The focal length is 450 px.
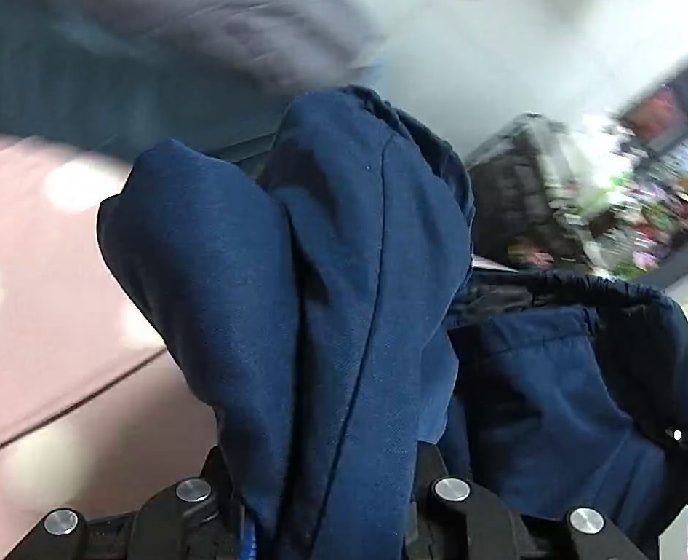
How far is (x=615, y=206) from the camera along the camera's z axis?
107.1 centimetres

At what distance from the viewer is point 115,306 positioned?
395 millimetres

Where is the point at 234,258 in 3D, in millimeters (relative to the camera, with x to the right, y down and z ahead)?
(-20, -4, 78)

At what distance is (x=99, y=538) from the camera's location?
6.2 cm

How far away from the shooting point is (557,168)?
112.5 centimetres

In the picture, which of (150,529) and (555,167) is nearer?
(150,529)

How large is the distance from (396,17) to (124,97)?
887mm

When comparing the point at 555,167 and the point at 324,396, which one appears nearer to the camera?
the point at 324,396

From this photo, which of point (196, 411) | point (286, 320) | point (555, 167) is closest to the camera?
point (286, 320)

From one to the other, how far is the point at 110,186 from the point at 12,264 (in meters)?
0.15

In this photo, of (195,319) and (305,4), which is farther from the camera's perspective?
(305,4)

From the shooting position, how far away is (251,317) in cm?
7.9

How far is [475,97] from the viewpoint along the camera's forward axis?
138.7cm

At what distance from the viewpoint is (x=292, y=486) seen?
7.6 cm

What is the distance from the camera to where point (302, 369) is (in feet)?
0.28

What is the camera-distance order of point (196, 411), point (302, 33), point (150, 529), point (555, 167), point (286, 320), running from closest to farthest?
1. point (150, 529)
2. point (286, 320)
3. point (196, 411)
4. point (302, 33)
5. point (555, 167)

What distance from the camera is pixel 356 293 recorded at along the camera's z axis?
0.287ft

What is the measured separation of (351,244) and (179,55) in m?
0.79

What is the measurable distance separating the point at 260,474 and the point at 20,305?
0.38 metres

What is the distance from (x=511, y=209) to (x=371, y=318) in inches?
46.27

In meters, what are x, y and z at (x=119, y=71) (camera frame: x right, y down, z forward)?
(-0.438, -0.418, 0.734)

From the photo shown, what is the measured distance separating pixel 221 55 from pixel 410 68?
84.4 centimetres

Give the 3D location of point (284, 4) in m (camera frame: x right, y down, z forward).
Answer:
(-0.114, -0.568, 0.787)
